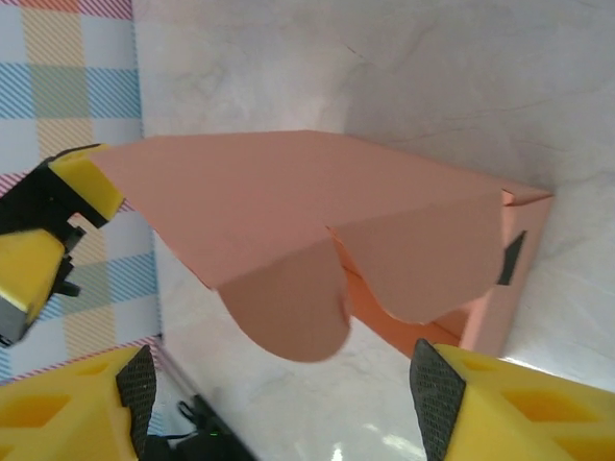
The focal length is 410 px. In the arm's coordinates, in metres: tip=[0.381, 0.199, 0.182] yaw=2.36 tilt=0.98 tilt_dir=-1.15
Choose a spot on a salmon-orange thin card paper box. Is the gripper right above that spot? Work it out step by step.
Salmon-orange thin card paper box: pixel (313, 228)
Going straight down, the gripper lands at: (579, 250)
Gap right in the image ≈ -0.023 m
Gap up in the image ≈ 0.025 m
Image right, in the arm's axes = (cos(yaw), sin(yaw)) = (cos(2.36), sin(2.36)) = (-0.710, 0.704)
Image up, in the arm's axes = (-sin(yaw), cos(yaw)) = (-0.704, -0.710)
Move = gap right × image right + gap up × image up = -0.023 × (-0.710, 0.704) + 0.025 × (-0.704, -0.710) = (-0.001, -0.034) m
Target = tip + move = (0.381, 0.199) + (-0.001, -0.034) = (0.380, 0.165) m
Length of the move = √((-0.001)² + (-0.034)²) = 0.034 m
Lined up (within 0.02 m)? 0.034 ≥ 0.02, so no
